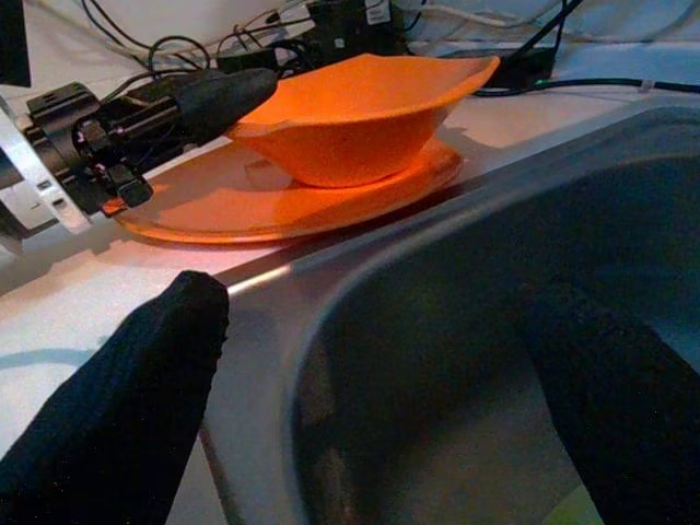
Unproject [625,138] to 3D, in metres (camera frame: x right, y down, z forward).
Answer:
(0.203, -0.088, 0.318)

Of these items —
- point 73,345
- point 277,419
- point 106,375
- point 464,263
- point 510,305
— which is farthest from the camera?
point 464,263

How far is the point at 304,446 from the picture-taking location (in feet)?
0.531

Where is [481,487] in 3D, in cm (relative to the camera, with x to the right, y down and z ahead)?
(8.8, 15.3, 28.7)

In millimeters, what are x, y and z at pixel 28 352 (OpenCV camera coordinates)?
(-159, 47, 213)

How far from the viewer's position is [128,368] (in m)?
0.065

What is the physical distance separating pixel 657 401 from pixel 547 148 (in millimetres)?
300

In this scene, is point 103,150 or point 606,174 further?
point 606,174

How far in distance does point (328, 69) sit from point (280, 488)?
0.334 m

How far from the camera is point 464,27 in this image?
0.567m

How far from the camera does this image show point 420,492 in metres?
0.264

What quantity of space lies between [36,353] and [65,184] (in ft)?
0.276

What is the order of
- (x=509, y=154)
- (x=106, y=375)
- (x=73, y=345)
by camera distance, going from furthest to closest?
(x=509, y=154) → (x=73, y=345) → (x=106, y=375)

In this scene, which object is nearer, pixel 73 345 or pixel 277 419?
pixel 277 419

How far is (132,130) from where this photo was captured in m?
0.213

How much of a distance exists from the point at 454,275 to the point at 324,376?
107 millimetres

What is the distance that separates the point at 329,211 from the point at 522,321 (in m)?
0.180

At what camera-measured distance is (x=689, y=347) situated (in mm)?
328

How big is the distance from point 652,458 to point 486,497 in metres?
0.260

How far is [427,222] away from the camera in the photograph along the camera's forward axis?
254 millimetres

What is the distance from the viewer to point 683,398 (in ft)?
0.202

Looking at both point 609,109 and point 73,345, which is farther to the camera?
point 609,109

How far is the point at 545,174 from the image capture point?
29.0cm
